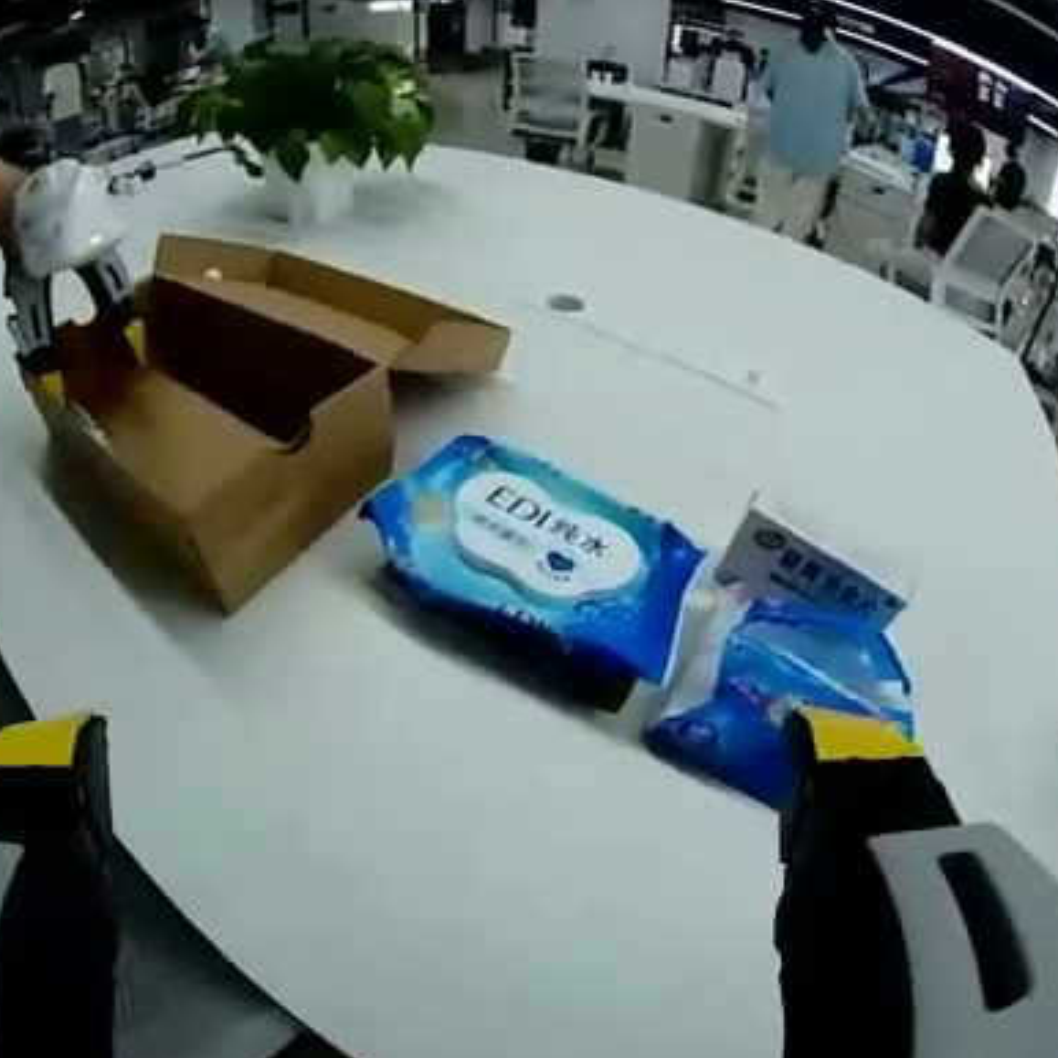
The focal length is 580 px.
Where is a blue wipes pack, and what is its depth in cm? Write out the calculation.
Location: (491, 535)
Edges: (377, 491), (680, 604)
Size in pixels = sqrt((680 - 377)^2 + (604 - 491)^2) = 323 px
Real size: about 17.5 cm
Depth = focal length * real size / size in pixels = 580 * 17.5 / 323 = 31.4 cm
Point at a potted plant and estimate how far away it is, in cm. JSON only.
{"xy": [305, 116], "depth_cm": 65.9}
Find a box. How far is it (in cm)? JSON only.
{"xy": [779, 555], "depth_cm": 29.4}
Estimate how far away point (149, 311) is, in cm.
47.5
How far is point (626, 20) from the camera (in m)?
4.024
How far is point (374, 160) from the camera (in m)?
1.093
